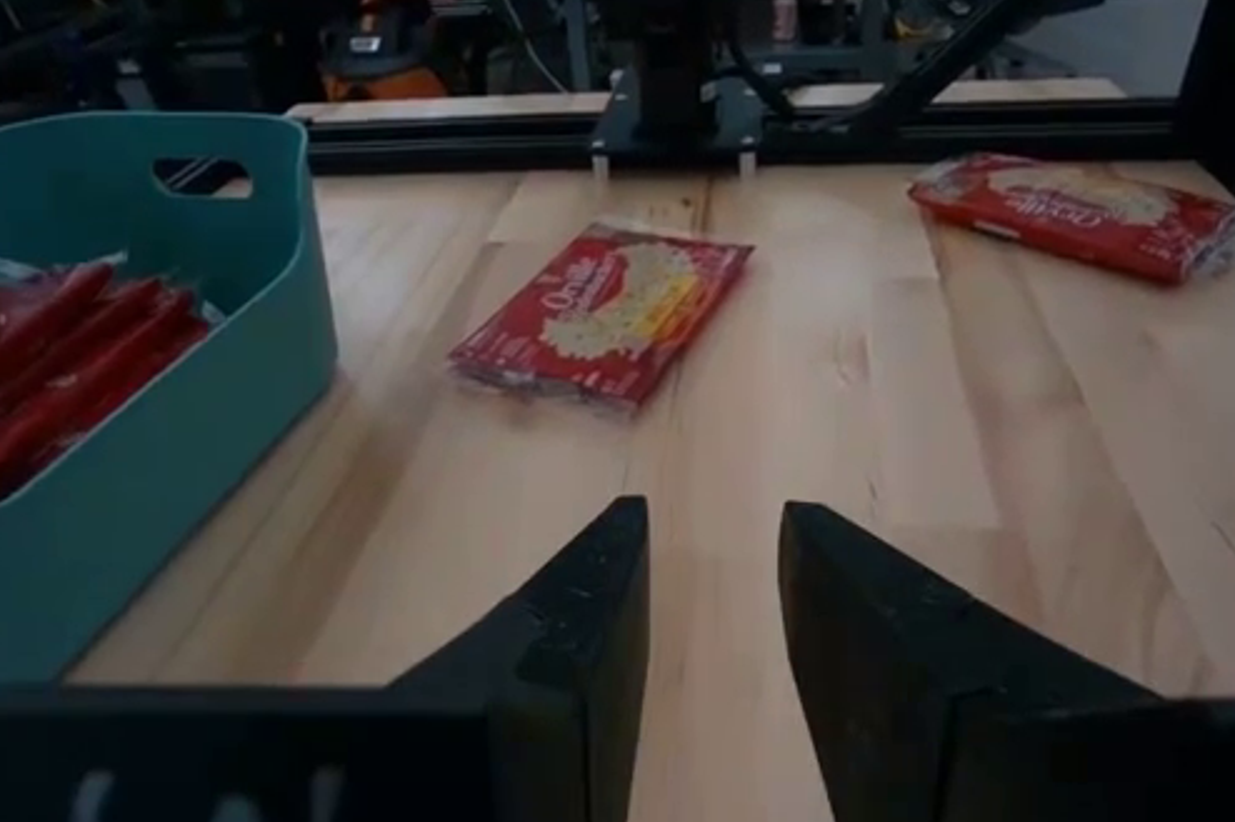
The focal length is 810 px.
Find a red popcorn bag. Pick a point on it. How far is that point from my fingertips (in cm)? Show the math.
Where the fingertips would meet: pixel (728, 541), depth ≈ 11.0 cm
Red popcorn bag: pixel (1138, 228), depth ≈ 44.4 cm
Forward = object depth - fingertip depth = 44.4 - 11.0 = 33.4 cm
Right of the fingertips ≈ 25.8 cm
Down from the fingertips ≈ -11.4 cm
Distance = sqrt(forward^2 + right^2 + down^2) = sqrt(33.4^2 + 25.8^2 + (-11.4)^2) = 43.7 cm
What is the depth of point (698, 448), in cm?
34.6
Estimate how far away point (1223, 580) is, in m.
0.28
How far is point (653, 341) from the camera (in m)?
0.40
